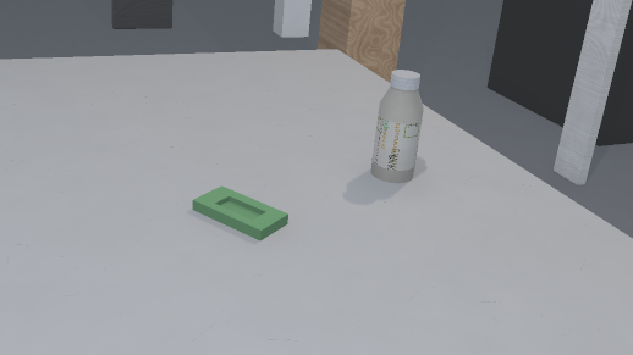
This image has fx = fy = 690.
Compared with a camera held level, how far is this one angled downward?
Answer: 26°
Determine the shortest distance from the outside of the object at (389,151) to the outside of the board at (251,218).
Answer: 15cm
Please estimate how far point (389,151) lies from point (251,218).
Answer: 18cm
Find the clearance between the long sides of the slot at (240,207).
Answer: 2cm
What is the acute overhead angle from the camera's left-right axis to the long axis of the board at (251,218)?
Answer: 34°
